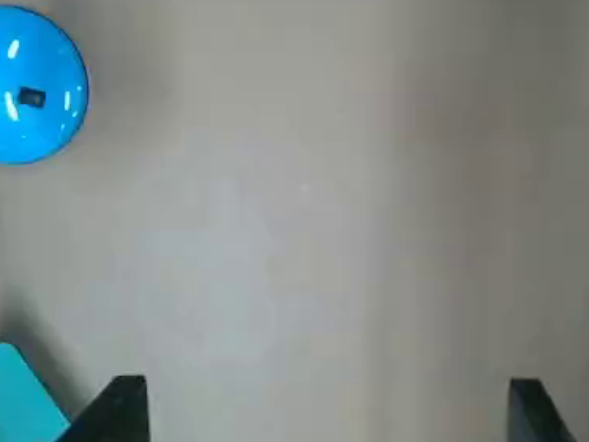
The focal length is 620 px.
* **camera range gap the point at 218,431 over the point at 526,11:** 10.2 centimetres
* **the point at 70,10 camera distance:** 56.6 centimetres
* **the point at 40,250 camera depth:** 61.0 centimetres
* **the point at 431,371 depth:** 59.6 centimetres
